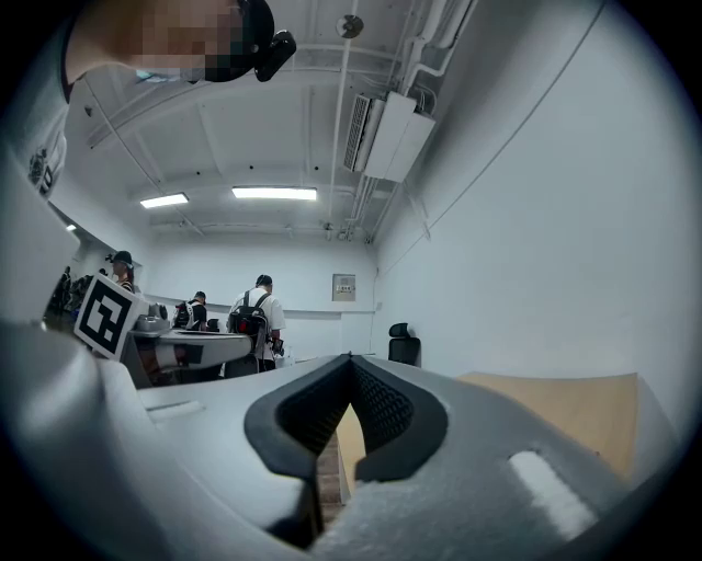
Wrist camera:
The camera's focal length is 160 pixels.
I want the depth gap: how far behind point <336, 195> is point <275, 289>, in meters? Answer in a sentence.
Taking point <336, 195> as the reference, point <275, 289> is farther away by 0.39 m.
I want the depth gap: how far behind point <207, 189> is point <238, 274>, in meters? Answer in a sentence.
Taking point <207, 189> as the reference, point <238, 274> is farther away by 0.80 m.
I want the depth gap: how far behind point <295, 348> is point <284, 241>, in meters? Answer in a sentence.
Taking point <295, 348> as the reference, point <284, 241> is farther away by 0.47 m.
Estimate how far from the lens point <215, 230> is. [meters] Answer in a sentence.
Looking through the camera, point <215, 230> is about 2.93 m away.
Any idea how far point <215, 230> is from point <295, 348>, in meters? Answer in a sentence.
Point <295, 348> lies at a distance from point <215, 230> of about 3.02 m.
